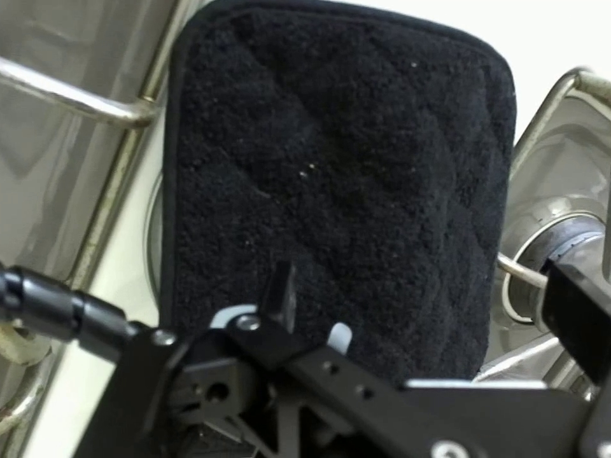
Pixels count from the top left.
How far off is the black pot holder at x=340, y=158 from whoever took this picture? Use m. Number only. 0.172
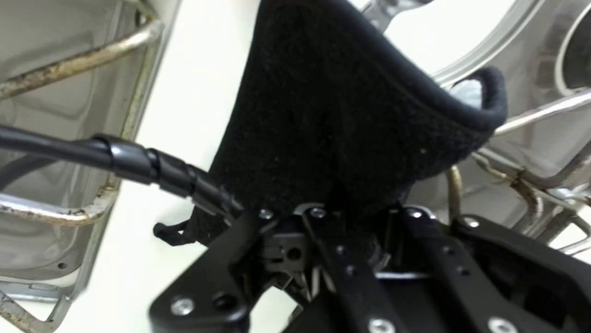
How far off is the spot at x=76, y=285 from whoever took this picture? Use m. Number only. 0.237
